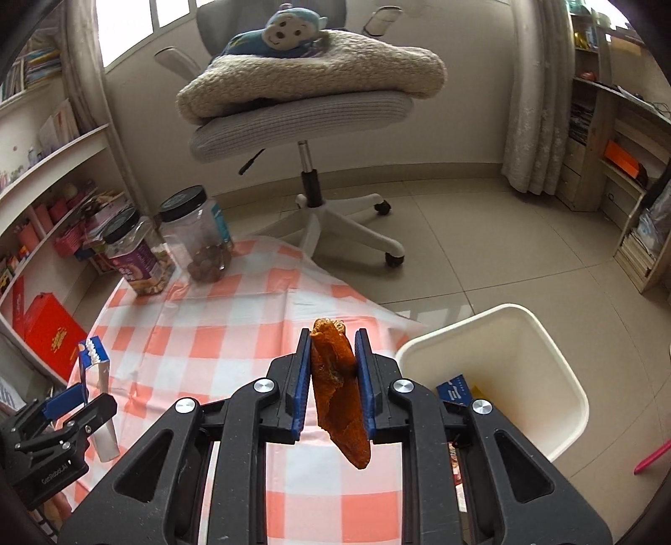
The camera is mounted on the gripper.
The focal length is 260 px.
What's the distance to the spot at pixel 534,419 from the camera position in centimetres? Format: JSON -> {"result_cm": 26.5}
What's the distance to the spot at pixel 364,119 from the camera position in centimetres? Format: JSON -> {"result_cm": 41.2}
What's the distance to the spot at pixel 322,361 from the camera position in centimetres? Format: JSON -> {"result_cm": 10.3}
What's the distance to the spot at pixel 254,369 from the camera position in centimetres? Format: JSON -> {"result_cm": 30.3}
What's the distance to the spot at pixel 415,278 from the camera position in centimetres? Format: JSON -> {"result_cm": 73.7}
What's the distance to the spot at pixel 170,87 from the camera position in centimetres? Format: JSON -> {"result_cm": 78.9}
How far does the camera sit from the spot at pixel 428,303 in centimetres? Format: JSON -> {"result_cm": 66.2}
